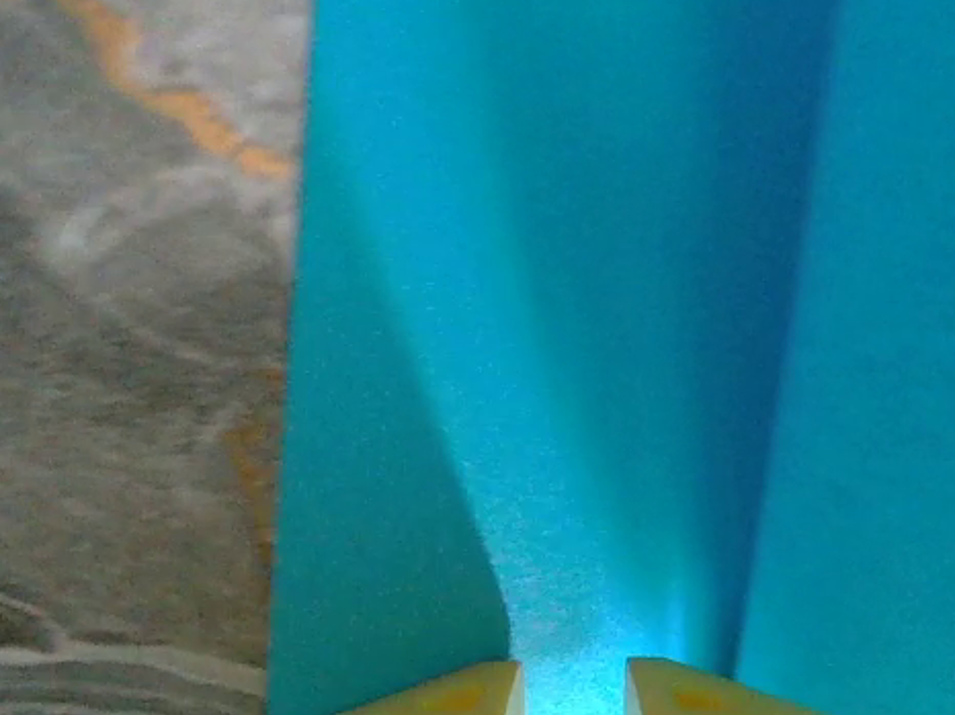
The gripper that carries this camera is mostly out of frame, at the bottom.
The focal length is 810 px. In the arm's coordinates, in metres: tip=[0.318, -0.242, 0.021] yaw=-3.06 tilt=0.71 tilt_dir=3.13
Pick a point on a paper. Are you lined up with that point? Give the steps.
Paper: at (568, 320)
Where the gripper would land if lowered straight down: (570, 703)
Error right in the picture: about 0.001 m
Error up in the picture: about 0.047 m
Picture right, in the arm's axes = (cos(yaw), sin(yaw)) = (cos(-3.06), sin(-3.06)) = (-0.997, -0.082)
Picture up, in the arm's axes = (-sin(yaw), cos(yaw)) = (0.082, -0.997)
Move = error right * picture right + error up * picture up = 0.001 * (-0.997, -0.082) + 0.047 * (0.082, -0.997) = (0.003, -0.047) m
Goal = tip + move = (0.318, -0.242) + (0.003, -0.047) = (0.321, -0.289) m
Length of the move = sqrt(0.003^2 + (-0.047)^2) = 0.047 m
Lined up (within 0.02 m)? 0.047 >= 0.02, so no
